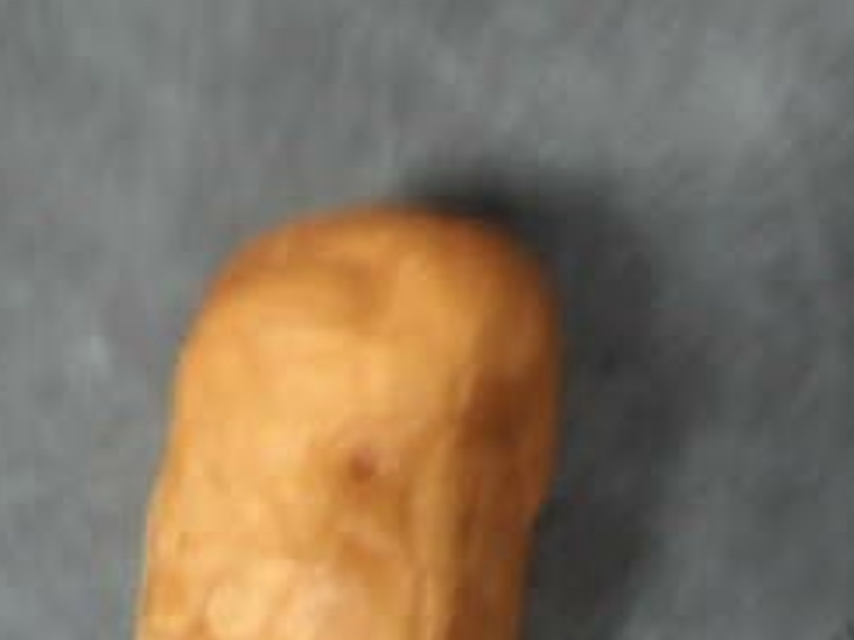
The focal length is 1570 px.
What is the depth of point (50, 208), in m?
0.260
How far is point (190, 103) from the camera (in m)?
0.254
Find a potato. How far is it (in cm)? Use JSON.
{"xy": [355, 466], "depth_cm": 19.2}
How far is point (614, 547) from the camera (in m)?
0.235
